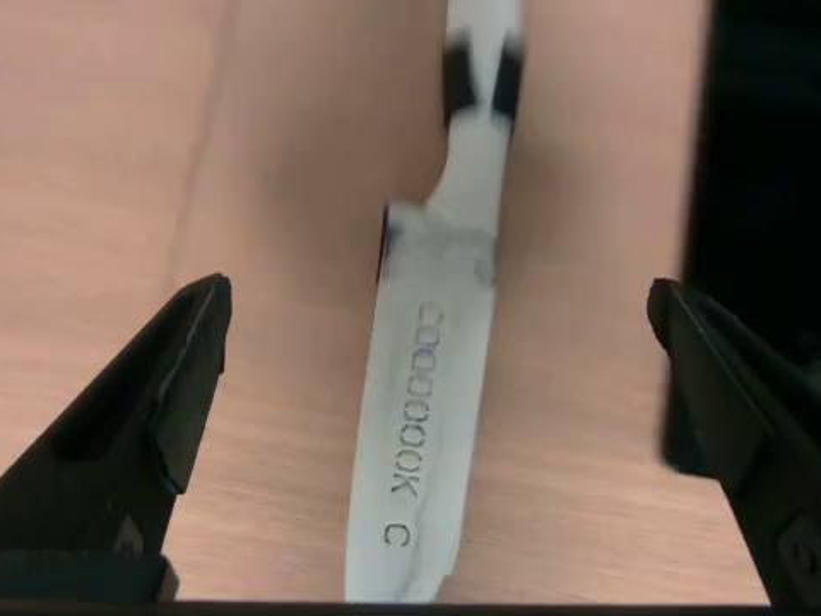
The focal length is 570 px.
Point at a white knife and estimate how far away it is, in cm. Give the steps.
Location: (437, 271)
Endpoints: (378, 293), (493, 308)
Size in the image = √((493 − 378)² + (308 − 293)²) = 116 px
Actual size ≈ 4.2 cm
Distance = focal length × actual size ÷ size in the image = 570 × 4.2 ÷ 116 = 20.6 cm
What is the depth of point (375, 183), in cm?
21.8
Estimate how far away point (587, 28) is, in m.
0.230
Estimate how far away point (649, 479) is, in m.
0.207
